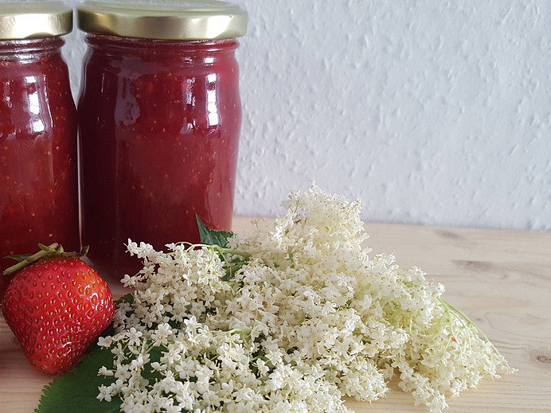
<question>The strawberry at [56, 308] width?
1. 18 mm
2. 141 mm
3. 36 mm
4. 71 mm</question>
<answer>3.</answer>
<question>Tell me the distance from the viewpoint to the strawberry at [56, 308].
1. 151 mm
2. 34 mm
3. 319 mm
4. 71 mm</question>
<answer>3.</answer>
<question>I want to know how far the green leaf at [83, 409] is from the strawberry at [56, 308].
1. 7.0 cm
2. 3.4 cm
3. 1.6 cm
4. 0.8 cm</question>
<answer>2.</answer>
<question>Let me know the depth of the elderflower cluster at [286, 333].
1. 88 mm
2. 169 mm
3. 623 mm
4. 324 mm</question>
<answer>4.</answer>
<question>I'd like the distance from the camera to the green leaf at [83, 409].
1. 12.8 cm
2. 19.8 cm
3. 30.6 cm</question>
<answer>3.</answer>
